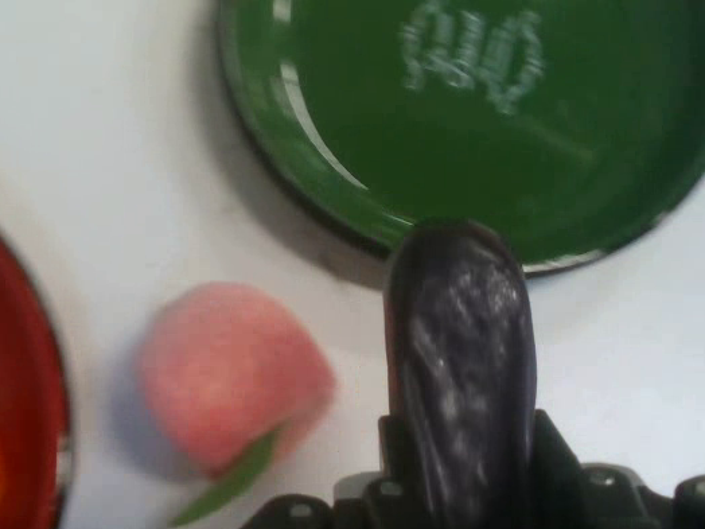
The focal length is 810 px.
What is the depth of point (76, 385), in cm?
32.0
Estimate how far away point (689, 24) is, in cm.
35.3
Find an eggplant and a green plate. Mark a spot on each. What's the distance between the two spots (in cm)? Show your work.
Eggplant: at (464, 378), depth ≈ 16.6 cm
Green plate: at (478, 120), depth ≈ 34.6 cm
Offset across the image ≈ 10.4 cm
Depth offset = 34.6 − 16.6 = 18.0 cm
Straight-line distance = √(offset across the image² + depth offset²) = √(10.4² + 18.0²) = 20.8 cm
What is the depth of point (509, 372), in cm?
16.7
